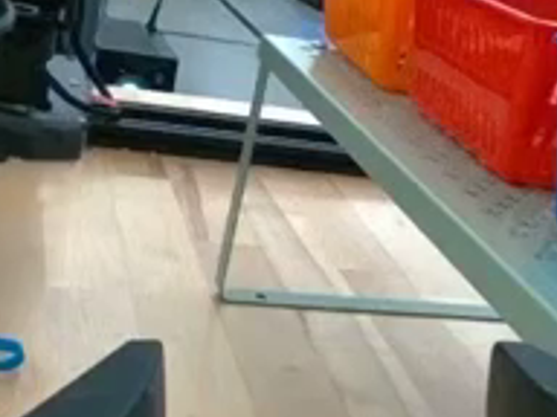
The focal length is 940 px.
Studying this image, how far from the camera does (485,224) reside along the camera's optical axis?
0.29 m

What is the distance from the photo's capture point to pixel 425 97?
0.39 m

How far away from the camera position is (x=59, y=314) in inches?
19.43

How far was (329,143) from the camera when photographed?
0.81 m

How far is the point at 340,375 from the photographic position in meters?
0.49

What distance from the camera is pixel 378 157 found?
13.42 inches

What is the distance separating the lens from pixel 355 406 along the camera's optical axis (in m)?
0.47

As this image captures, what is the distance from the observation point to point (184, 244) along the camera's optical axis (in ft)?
1.99

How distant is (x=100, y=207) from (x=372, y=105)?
0.956 feet

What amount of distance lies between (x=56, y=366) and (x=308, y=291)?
0.18 meters

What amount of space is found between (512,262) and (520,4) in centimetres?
18.4

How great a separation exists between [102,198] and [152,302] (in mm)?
148

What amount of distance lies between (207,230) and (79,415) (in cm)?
55.2

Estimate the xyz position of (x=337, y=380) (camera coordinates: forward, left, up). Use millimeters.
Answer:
(487, -30, -89)

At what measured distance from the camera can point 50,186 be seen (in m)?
0.65

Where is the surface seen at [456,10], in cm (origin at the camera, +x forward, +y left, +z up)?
(36.0, -6.7, 7.5)

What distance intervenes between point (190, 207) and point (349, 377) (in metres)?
0.22

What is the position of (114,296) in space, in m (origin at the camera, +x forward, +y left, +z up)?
(0.522, 0.092, -0.049)
